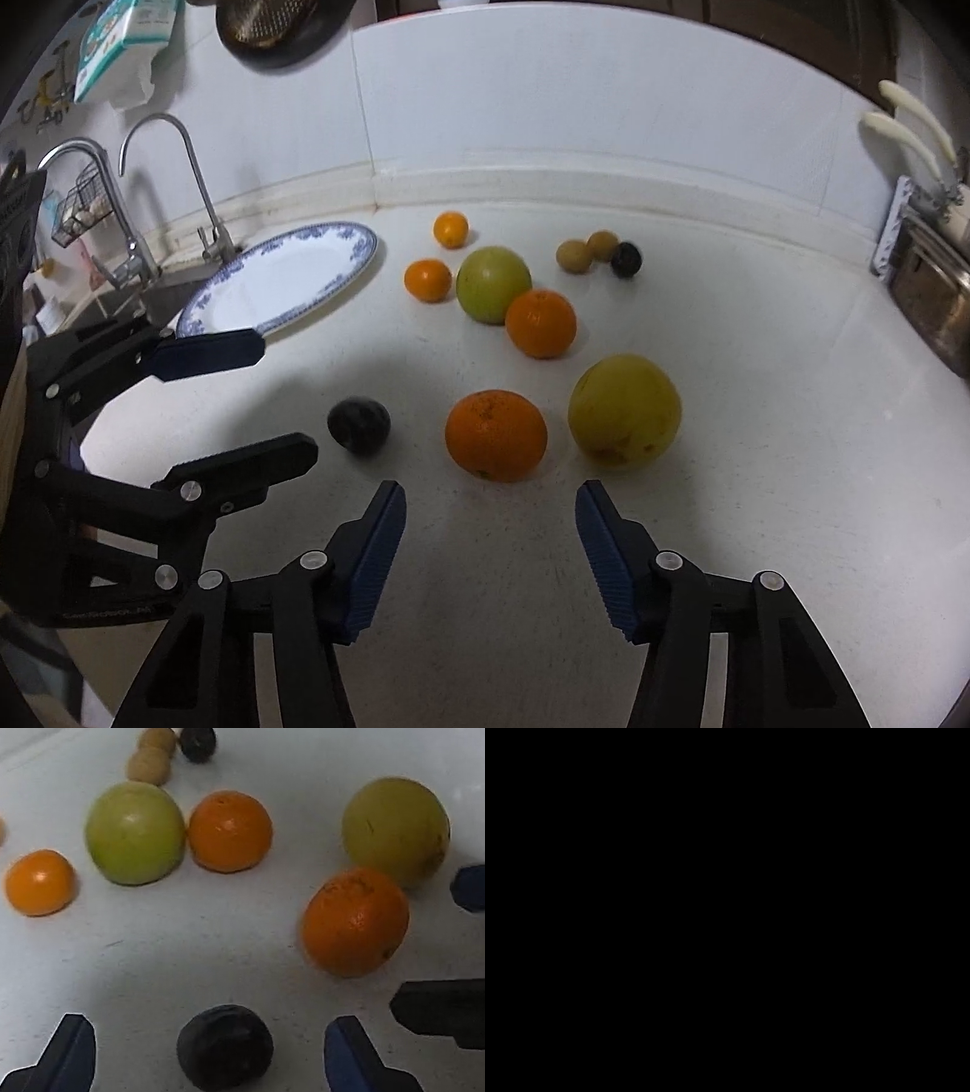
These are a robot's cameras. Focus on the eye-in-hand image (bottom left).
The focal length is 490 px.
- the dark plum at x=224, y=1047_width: 3.0 centimeters
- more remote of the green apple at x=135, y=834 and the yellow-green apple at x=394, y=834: the green apple
